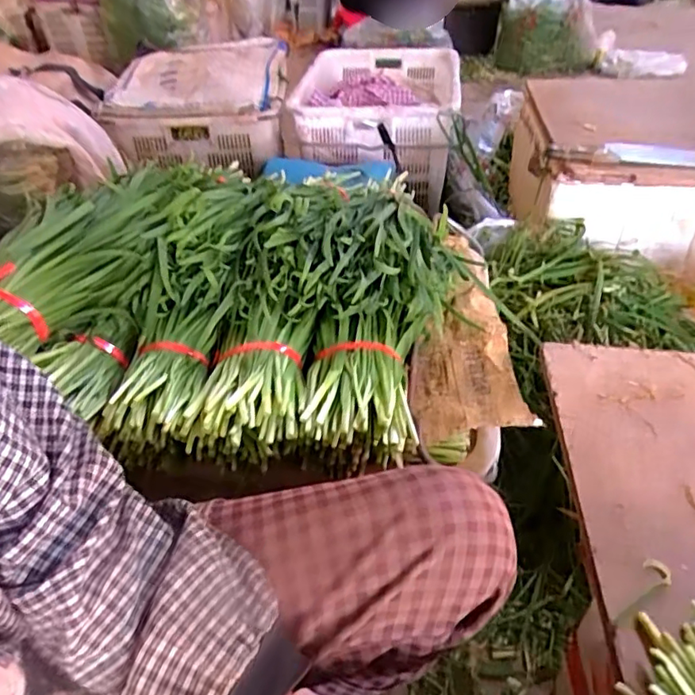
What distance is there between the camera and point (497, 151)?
175.1cm

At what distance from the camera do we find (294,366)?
0.545 metres

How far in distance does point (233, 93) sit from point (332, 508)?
5.939 feet

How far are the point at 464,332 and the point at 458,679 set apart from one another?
45.6 centimetres

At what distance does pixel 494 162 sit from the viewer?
1744mm

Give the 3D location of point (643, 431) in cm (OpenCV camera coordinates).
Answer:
(29.0, 8.2, 55.2)

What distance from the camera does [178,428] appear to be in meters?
0.498

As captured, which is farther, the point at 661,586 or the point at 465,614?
the point at 661,586

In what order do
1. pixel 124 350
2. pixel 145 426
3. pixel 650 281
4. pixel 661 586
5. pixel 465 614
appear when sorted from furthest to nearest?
pixel 650 281 → pixel 124 350 → pixel 145 426 → pixel 661 586 → pixel 465 614

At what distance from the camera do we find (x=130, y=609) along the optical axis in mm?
315

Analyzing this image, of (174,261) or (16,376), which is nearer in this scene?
(16,376)

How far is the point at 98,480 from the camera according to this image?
332 mm

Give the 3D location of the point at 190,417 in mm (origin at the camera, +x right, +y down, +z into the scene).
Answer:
(-135, 60, 482)

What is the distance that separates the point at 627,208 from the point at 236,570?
37.39 inches

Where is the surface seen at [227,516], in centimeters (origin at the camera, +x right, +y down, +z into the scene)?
(-8.5, 12.0, 39.9)

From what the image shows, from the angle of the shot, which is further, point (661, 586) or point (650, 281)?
point (650, 281)

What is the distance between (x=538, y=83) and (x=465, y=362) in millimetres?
1115

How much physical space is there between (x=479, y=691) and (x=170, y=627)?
1.854 feet

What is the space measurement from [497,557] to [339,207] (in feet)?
1.576

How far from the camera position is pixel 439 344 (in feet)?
2.147

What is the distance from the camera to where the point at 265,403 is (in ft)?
1.602

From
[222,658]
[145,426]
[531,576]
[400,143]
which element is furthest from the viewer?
[400,143]

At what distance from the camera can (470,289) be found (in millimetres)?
739
